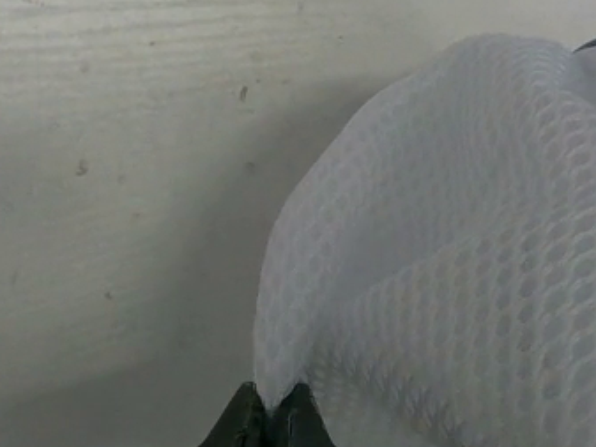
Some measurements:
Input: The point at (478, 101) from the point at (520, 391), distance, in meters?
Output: ~0.067 meters.
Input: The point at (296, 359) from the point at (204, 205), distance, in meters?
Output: ~0.059 meters.
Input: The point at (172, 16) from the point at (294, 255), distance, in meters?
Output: ~0.069 meters.
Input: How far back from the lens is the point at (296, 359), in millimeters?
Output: ~131 millimeters.
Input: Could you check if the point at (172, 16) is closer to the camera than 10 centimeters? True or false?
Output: False.
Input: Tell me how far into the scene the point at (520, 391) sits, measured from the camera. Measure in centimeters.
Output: ~10.5 centimeters.
